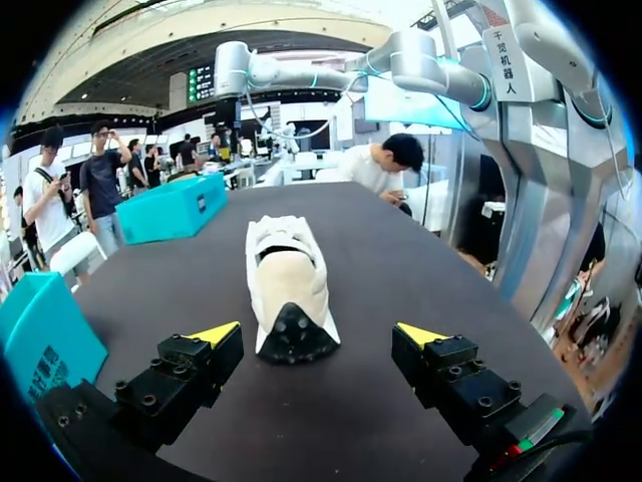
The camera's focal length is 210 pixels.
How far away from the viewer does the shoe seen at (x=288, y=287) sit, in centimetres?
Roughly 17.0 cm.

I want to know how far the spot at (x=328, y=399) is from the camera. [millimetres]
About 165 mm from the camera.

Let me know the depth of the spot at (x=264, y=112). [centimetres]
I'd estimate 639.0 cm.

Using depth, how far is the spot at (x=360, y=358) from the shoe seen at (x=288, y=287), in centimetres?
Estimated: 12.0 cm.

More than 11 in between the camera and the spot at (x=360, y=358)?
no

